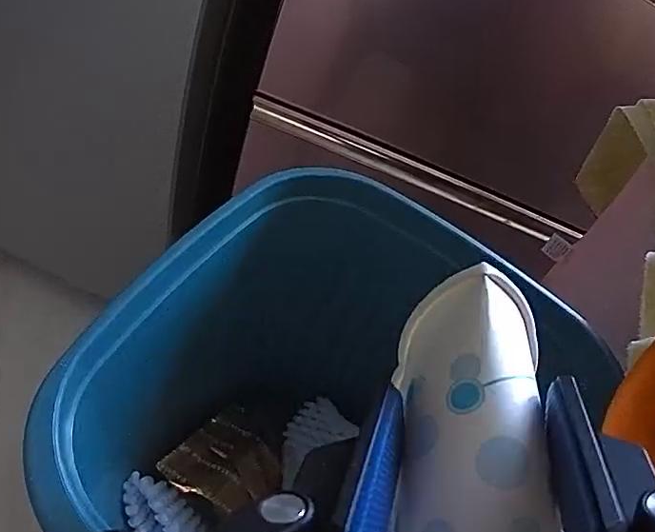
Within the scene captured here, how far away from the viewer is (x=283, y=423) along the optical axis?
0.347m

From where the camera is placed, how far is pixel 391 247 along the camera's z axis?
26.8 centimetres

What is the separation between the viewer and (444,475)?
0.101 m

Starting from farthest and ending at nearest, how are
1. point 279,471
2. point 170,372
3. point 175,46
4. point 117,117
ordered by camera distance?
point 117,117, point 175,46, point 279,471, point 170,372

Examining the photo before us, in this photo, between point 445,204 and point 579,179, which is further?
point 445,204

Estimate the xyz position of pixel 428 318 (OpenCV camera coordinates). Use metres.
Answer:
(0.023, 0.012, 0.135)

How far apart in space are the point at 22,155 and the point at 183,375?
0.594 meters

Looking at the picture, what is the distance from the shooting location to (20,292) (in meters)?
0.901

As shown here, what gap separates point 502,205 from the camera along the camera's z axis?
68.2cm

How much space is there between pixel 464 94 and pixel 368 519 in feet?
1.878

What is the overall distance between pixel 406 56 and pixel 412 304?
388mm

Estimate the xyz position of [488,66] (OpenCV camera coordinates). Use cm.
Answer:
(15.9, -20.6, 56.0)

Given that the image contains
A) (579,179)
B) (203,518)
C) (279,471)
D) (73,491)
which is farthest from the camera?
(579,179)

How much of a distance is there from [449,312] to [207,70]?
554 mm

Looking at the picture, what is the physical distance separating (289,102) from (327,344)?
42.2 centimetres

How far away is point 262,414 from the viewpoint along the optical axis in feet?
1.132

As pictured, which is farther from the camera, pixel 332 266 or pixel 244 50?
pixel 244 50

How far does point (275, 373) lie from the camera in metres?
0.340

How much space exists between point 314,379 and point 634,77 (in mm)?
443

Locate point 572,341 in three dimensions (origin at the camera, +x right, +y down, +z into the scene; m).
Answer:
(0.107, 0.034, 0.241)

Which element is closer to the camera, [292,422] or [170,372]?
[170,372]

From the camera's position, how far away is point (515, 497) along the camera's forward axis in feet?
0.307

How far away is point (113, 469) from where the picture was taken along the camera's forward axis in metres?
0.236
